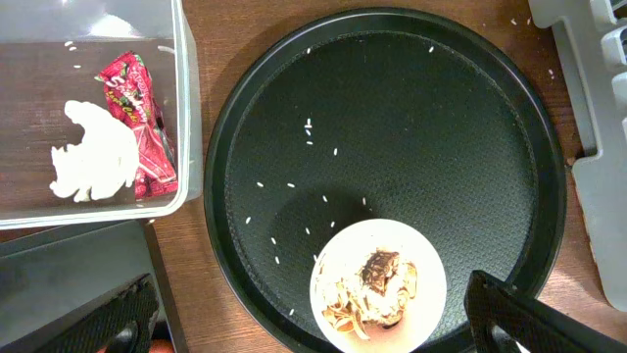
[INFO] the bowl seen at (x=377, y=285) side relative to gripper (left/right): Right.
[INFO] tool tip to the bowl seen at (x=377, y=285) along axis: 147mm.
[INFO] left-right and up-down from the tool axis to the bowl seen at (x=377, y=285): 58mm right and 145mm down.
